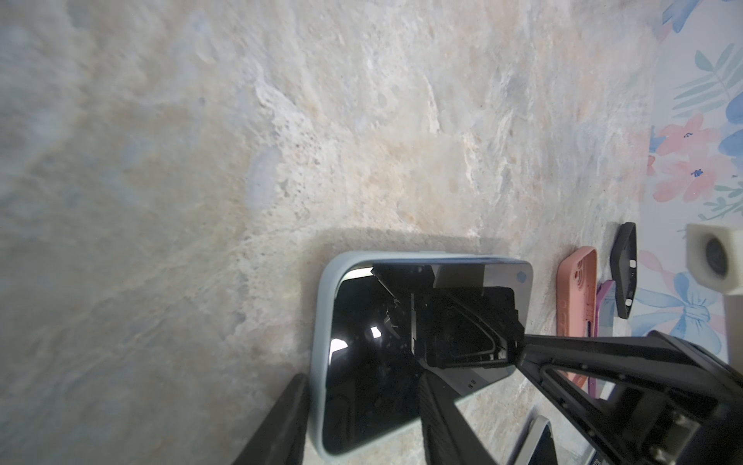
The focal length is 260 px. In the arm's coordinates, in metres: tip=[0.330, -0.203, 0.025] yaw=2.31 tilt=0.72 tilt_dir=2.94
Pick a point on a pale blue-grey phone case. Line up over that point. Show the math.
Pale blue-grey phone case: pixel (320, 341)
Spot straight below the gripper: (354, 381)
Offset right in the picture ~ -0.013 m
Offset up in the picture ~ 0.016 m
Picture right, in the arm's axes = (cos(yaw), sin(yaw)) = (cos(2.31), sin(2.31)) = (-0.674, 0.739)
Picture up, in the arm's axes = (-sin(yaw), cos(yaw)) = (-0.739, -0.674)
Move = offset right * picture right + offset up * picture up = -0.013 * (-0.674, 0.739) + 0.016 * (-0.739, -0.674) = (-0.003, -0.020) m
Goal = tip + move = (0.330, -0.203) + (-0.003, -0.020) = (0.327, -0.223) m
Length of the move = sqrt((-0.003)**2 + (-0.020)**2) = 0.02022 m
Lined up before the move (within 0.02 m)? 0.02022 >= 0.02, so no
